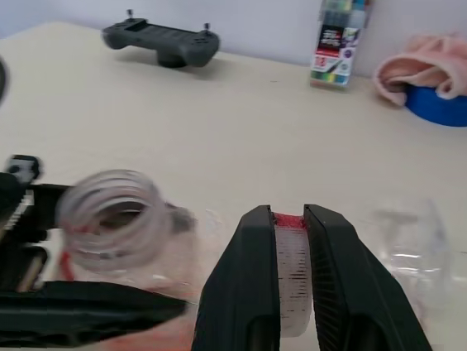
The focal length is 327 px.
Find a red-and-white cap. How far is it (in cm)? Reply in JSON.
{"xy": [290, 268], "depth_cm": 8.7}
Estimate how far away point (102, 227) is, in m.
0.118
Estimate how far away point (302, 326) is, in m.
0.089
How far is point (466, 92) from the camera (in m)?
0.459
